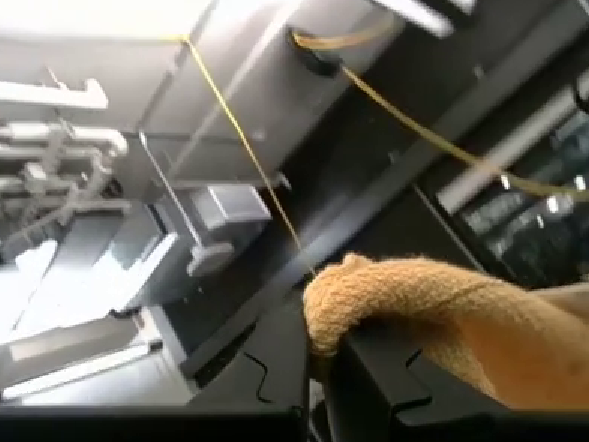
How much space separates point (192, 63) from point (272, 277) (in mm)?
2111

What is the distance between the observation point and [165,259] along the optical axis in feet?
11.456

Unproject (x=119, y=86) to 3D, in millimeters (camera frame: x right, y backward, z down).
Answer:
(-907, -2458, -694)

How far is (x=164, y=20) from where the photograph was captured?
2.292 metres

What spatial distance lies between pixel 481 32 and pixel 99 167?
8.164ft

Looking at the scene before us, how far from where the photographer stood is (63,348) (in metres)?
4.003

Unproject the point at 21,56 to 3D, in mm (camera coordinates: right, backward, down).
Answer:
(-1163, -1996, -702)

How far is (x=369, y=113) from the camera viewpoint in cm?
363.6

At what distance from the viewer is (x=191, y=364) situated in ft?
15.818

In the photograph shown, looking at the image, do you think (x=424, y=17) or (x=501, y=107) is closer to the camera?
(x=424, y=17)

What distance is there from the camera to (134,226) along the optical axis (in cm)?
303.8

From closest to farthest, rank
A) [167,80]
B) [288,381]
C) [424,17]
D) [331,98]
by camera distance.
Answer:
[288,381] < [424,17] < [167,80] < [331,98]

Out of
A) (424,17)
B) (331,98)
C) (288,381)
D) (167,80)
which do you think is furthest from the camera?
(331,98)

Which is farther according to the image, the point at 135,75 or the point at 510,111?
the point at 510,111

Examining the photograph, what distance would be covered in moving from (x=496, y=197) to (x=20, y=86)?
2.811m

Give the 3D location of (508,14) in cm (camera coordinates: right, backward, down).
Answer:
(130.9, -309.8, -126.8)

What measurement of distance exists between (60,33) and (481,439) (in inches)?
93.61

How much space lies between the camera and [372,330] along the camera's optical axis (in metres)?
0.085

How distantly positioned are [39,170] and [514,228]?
9.241 feet

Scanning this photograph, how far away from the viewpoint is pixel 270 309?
4.228 metres

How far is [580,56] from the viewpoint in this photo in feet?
9.709

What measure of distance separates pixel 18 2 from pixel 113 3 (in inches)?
15.31

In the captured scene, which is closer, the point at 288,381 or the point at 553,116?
the point at 288,381
